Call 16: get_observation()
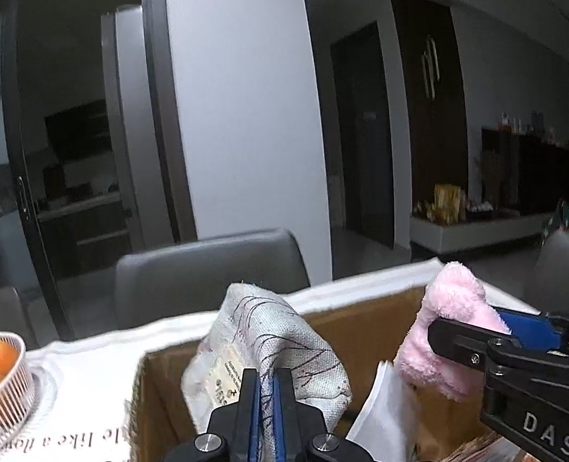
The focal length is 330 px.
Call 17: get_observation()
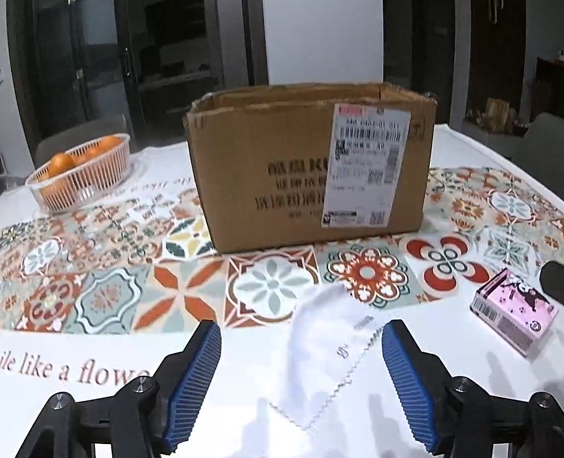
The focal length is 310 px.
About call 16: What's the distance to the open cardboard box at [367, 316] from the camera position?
Depth: 24.1 cm.

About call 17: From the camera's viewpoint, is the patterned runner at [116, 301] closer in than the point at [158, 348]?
no

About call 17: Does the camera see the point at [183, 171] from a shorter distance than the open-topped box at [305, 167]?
no

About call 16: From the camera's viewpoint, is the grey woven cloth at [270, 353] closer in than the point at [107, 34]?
yes

